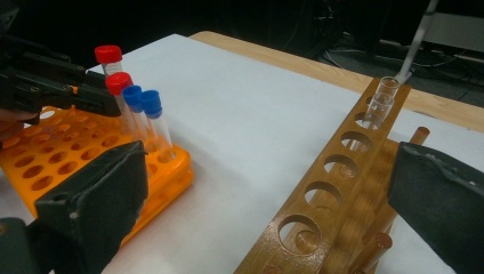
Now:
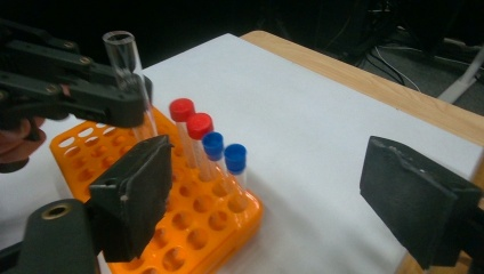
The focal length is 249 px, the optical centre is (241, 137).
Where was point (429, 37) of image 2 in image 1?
[369, 38]
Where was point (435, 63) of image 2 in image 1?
[378, 62]
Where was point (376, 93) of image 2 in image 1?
[307, 72]
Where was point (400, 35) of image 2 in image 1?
[346, 40]
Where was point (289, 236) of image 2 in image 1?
[222, 188]
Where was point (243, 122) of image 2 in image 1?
[185, 103]
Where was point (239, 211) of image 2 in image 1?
[167, 162]
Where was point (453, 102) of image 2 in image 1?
hidden
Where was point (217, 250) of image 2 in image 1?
hidden
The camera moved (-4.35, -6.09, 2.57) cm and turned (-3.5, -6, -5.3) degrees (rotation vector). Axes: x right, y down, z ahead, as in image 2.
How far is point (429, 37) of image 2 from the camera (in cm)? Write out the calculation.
Same point in image 1: (369, 38)
Lens distortion: small
Without the rotation = (369, 38) rotated by (3.5, 6, 5.3) degrees = (418, 27)
Disparity in x = 418 - 429 = -11 px
Pixels from centre = 418 - 241 = 177 px
Depth = (focal length * move right - pixels from centre * move ahead) / disparity = (249 * (-4.35) - 177 * 2.57) / (-11) = (-1083.15 - 454.89) / (-11) = -1538.04 / (-11) = 139.8 cm
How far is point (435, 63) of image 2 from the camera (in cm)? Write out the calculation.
Same point in image 1: (378, 62)
Lens distortion: small
Without the rotation = (378, 62) rotated by (3.5, 6, 5.3) degrees = (425, 55)
Disparity in x = 425 - 435 = -10 px
Pixels from centre = 425 - 241 = 184 px
Depth = (focal length * move right - pixels from centre * move ahead) / disparity = (249 * (-4.35) - 184 * 2.57) / (-10) = (-1083.15 - 472.88) / (-10) = -1556.03 / (-10) = 155.6 cm
